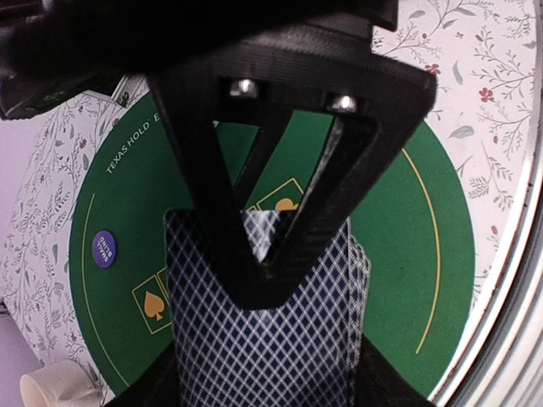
Operator here: in the gripper camera, should I jog up or down to aim at the white mug? Answer: Down
Quick one: is the white mug leftward of the tool tip? (yes/no) Answer: Yes
Along the approach vector, what's the offset from the TCP to the white mug? A rough figure will do. Answer: 0.06 m
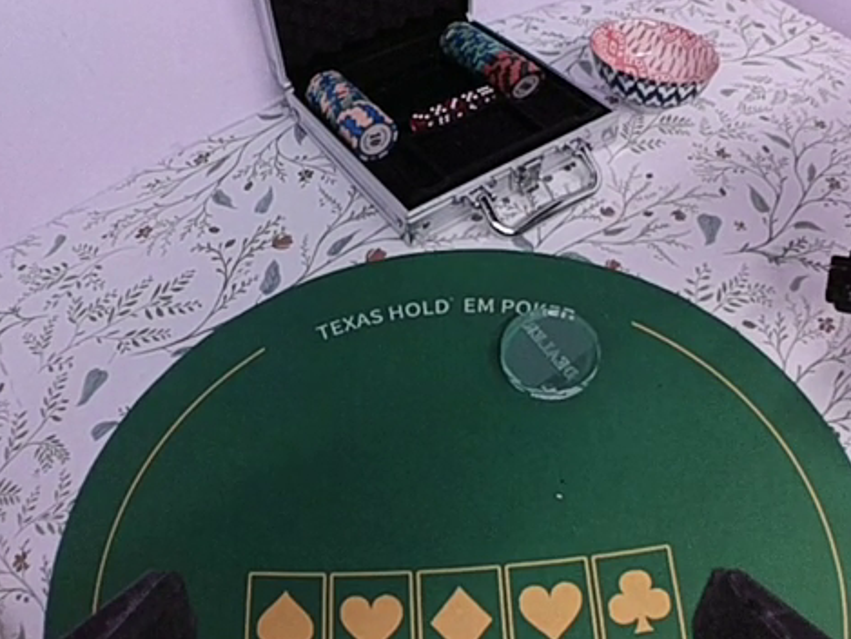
Quick one: is the metal case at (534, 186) leftward of the tool tip? (yes/no) Answer: No
Along the approach vector, what's the offset from the TCP to the metal case? A rough figure will do. Answer: 0.39 m
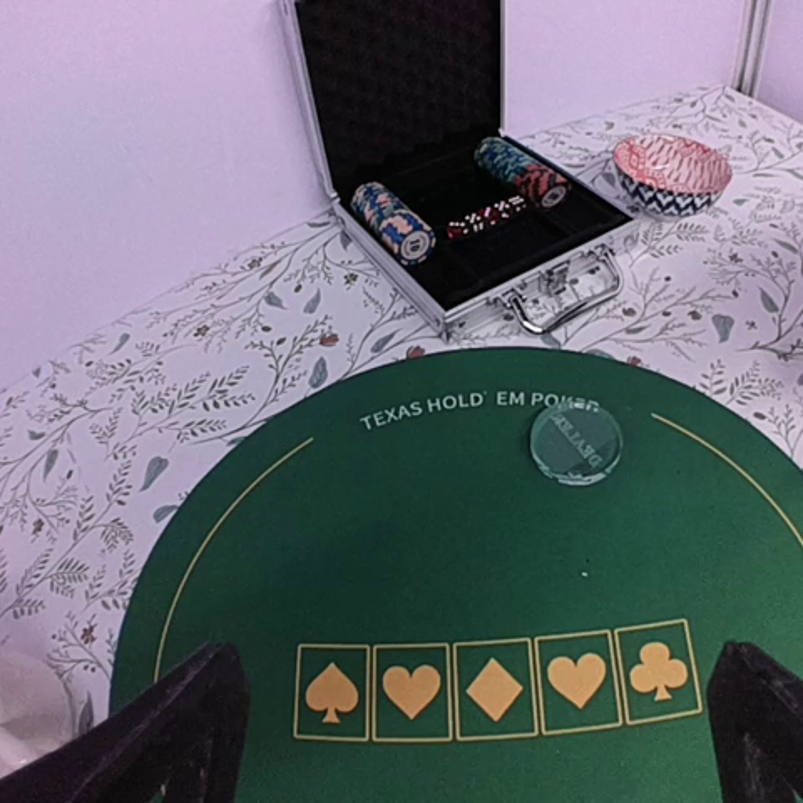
Quick one: is the metal case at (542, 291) leftward of the tool tip? (yes/no) Answer: No
Along the approach vector, what's the offset from the TCP to the metal case? A rough figure will do. Answer: 0.38 m
